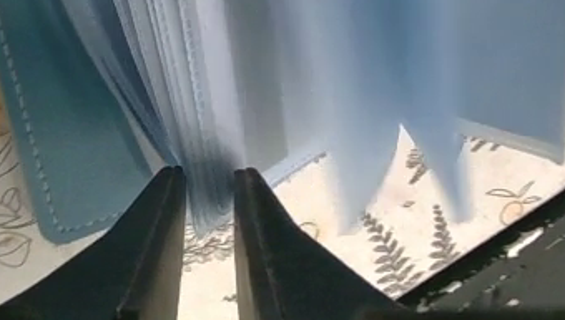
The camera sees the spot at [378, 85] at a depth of 0.16m.
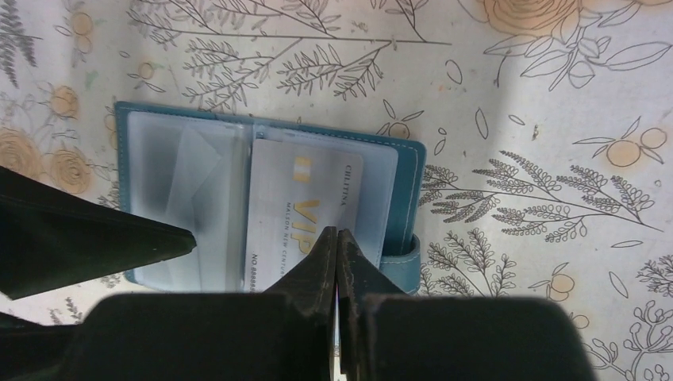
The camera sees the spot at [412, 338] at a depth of 0.03m.
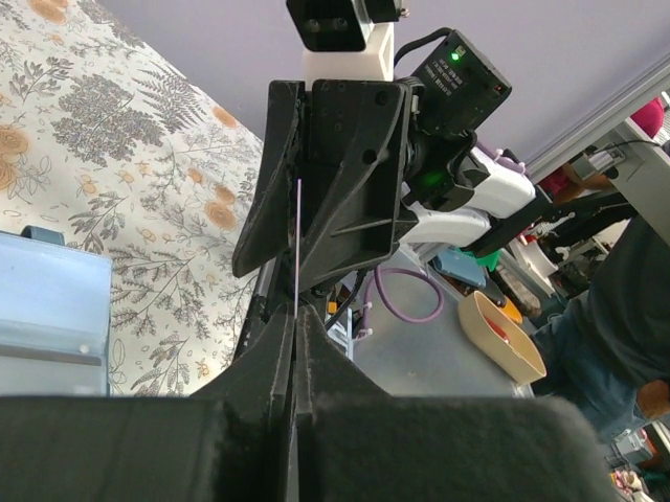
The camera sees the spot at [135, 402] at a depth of 0.03m.
